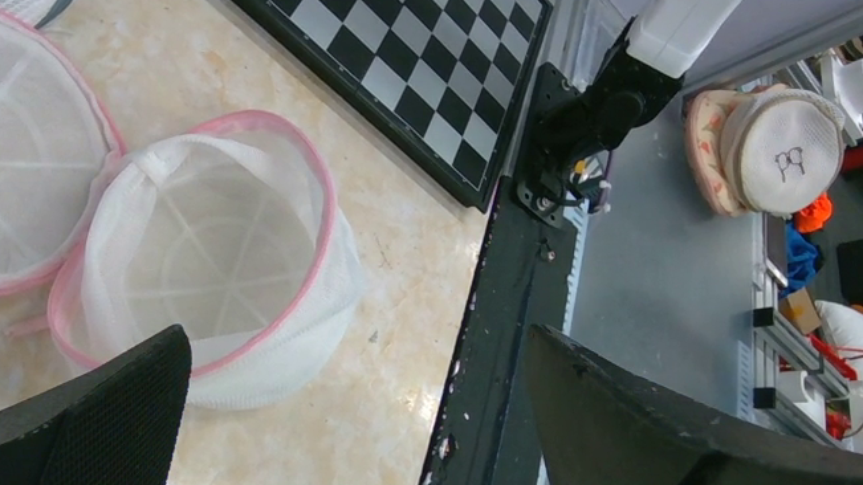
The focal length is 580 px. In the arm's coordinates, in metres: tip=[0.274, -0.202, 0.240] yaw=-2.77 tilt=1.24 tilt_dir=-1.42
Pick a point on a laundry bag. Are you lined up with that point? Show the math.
Laundry bag: pixel (218, 252)
Spot straight below the gripper: (150, 401)
Offset right in the image: about 0.032 m
Offset up in the image: about 0.096 m
Image right, in the arm's axes = (cos(yaw), sin(yaw)) = (cos(-2.77), sin(-2.77)) = (-0.932, -0.363)
Image up, in the arm's axes = (-sin(yaw), cos(yaw)) = (0.363, -0.932)
Move = offset right * image right + offset up * image up = 0.032 * (-0.932, -0.363) + 0.096 * (0.363, -0.932) = (0.005, -0.101) m
New position = tip + move = (0.274, -0.202) + (0.005, -0.101) = (0.279, -0.303) m
Length of the move = sqrt(0.005^2 + (-0.101)^2) = 0.101 m
Lined up (within 0.02 m)? 0.101 >= 0.02, so no
